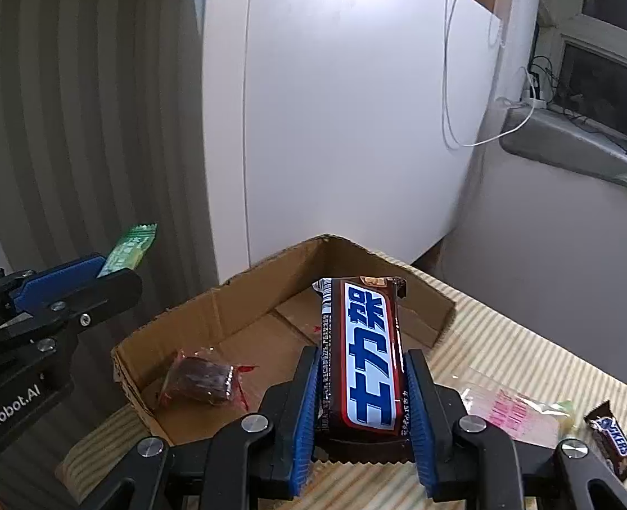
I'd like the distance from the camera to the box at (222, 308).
It's about 0.300m away.
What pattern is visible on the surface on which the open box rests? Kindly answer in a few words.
Narrow beige and brown stripes
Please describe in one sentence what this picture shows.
A black robotic gripper holds a wrapped chocolate bar in front of an open cardboard box, with other small wrapped items nearby and a second gripper at the left holding a green packet.
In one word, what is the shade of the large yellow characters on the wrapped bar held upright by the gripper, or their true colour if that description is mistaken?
Blue
